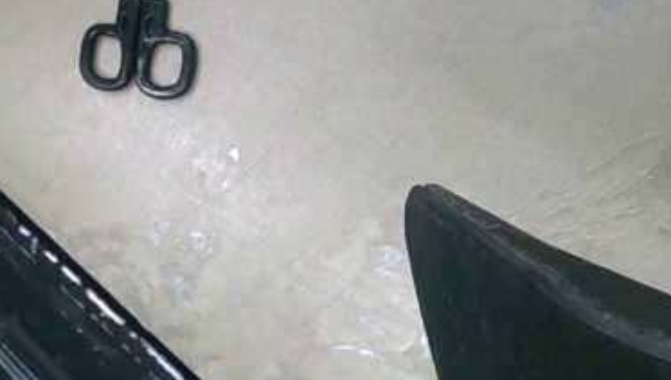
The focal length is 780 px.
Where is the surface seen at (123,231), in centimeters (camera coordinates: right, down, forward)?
(-10.5, 2.1, 37.7)

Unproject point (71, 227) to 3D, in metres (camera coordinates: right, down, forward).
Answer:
(-0.135, 0.020, 0.386)

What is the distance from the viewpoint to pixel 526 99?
0.321 m

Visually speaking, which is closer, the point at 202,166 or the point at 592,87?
the point at 592,87

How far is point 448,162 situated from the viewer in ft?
1.087

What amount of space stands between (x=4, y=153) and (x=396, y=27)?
0.708ft

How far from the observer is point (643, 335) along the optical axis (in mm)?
87

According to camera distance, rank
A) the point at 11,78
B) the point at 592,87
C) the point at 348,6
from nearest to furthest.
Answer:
the point at 592,87, the point at 348,6, the point at 11,78

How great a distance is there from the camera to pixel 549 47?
0.317m

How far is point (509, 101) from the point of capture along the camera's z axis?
1.058 ft

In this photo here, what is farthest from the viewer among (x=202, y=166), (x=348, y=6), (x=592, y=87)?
(x=202, y=166)

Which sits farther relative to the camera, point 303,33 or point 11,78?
point 11,78

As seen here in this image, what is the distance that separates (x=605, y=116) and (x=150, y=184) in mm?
198

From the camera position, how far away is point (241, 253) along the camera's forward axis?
36.0cm

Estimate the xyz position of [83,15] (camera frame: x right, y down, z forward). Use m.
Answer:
(-0.126, -0.087, 0.374)

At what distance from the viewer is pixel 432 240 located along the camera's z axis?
14.3 centimetres

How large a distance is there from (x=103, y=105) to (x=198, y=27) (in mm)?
64

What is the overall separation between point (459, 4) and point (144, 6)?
0.144 metres

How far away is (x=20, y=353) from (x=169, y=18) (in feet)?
0.630

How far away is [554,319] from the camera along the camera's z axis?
9.9 centimetres

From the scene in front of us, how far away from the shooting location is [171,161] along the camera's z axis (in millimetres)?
367
